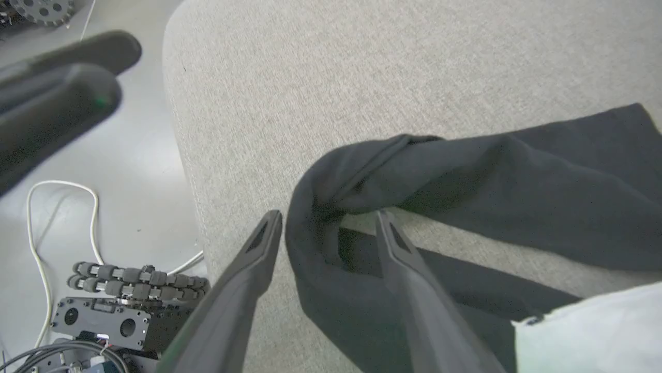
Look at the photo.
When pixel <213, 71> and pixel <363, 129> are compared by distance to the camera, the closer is pixel <363, 129>.
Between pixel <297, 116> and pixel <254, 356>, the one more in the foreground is pixel <254, 356>.
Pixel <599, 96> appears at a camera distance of 153 millimeters.
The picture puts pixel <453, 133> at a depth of 157 millimeters.
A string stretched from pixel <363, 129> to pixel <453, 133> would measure 56 millimeters.
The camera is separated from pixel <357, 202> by 122 millimeters.
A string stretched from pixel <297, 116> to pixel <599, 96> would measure 199 millimeters.
